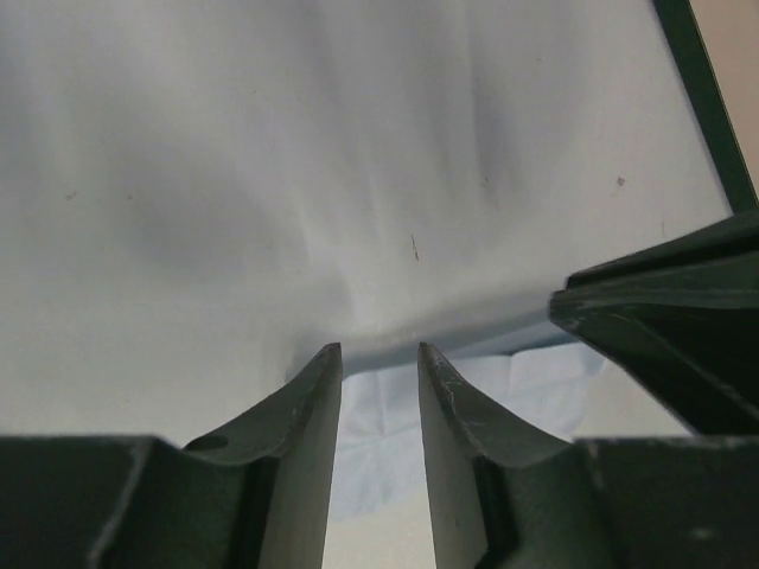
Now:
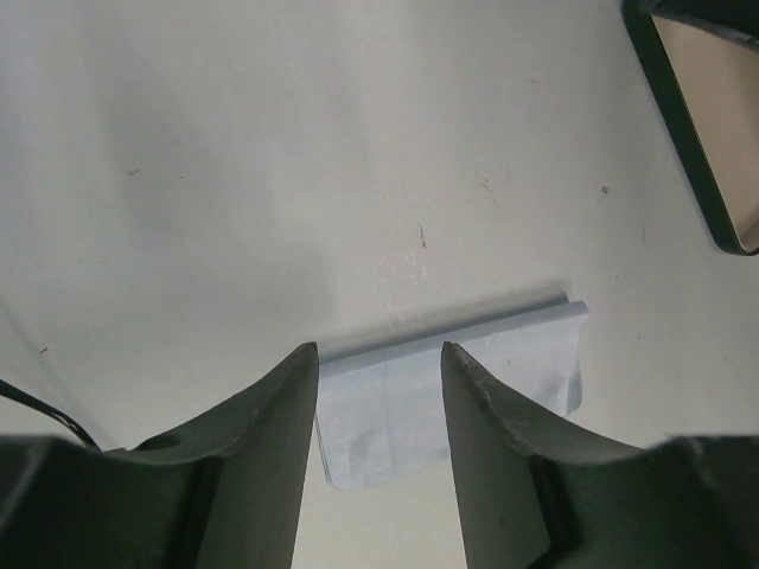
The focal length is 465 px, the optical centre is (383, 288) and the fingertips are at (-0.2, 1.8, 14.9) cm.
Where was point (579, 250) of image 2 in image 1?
[589, 251]
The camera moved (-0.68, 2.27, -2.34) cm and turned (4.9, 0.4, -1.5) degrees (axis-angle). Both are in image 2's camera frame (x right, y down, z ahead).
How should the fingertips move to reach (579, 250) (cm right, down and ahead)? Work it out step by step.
In image 1: (589, 251)
Lens distortion: small
Corrected for the turn = (589, 251) rotated by (-4.9, -0.4, 1.5) degrees = (585, 296)
Parallax in y = 296 - 250 = 46 px
Pixels from centre = 296 - 288 = 8 px
Depth = (focal length * move down - pixels from centre * move ahead) / parallax = (465 * 2.27 - 8 * (-2.34)) / 46 = (1055.55 - (-18.72)) / 46 = 1074.27 / 46 = 23.4 cm
Right of the camera = (x - centre x) * depth / focal length = (579 - 383) * 23.4 / 465 = 9.9 cm
Down from the camera = (y - centre y) * depth / focal length = (250 - 288) * 23.4 / 465 = -1.9 cm
From the fingertips = (right, down, depth) - fingertips = (9.9, -1.9, 23.4) - (-0.2, 1.8, 14.9) = (10.1, -3.7, 8.5) cm
Is that point where the fingertips would close? no
